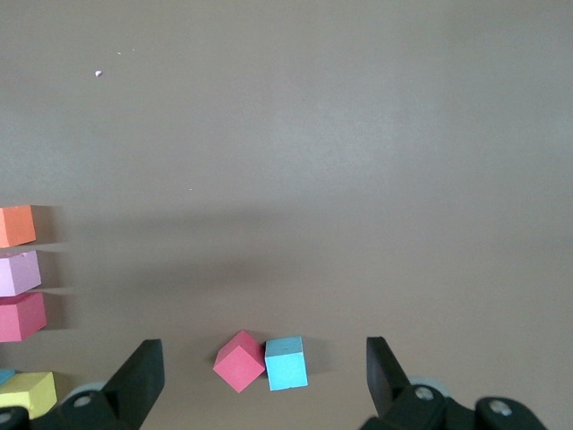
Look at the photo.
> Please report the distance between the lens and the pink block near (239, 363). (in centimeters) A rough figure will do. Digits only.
55
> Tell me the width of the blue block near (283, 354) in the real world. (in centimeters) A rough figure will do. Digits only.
6
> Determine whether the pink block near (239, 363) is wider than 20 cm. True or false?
False
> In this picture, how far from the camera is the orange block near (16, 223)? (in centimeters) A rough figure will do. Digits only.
53
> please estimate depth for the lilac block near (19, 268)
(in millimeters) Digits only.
534
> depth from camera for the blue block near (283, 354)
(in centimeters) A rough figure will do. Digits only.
56
